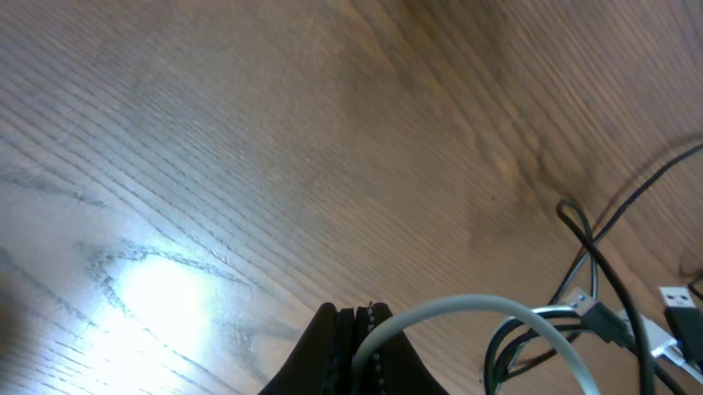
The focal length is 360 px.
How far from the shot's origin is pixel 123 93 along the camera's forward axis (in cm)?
21.2

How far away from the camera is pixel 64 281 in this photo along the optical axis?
228 mm

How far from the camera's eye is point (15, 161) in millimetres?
207

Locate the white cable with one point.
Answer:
[461, 303]

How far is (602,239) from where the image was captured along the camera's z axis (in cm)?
33.1

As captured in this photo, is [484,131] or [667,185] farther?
[667,185]

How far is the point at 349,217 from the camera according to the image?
10.44 inches

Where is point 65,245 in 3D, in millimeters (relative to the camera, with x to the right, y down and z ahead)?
(-183, 30, 223)

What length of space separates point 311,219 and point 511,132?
171 mm

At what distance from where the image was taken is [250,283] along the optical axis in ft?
0.849

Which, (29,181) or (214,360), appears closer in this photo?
(29,181)

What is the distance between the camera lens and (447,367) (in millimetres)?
322

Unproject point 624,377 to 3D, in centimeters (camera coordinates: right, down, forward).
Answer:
(29.6, 19.7, 38.6)

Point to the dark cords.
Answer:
(601, 260)

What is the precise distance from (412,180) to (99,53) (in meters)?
0.214

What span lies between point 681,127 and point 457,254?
24.2 centimetres

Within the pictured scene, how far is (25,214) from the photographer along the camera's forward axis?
0.703ft

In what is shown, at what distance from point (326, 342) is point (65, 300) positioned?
0.811 ft

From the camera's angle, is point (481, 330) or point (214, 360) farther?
point (481, 330)
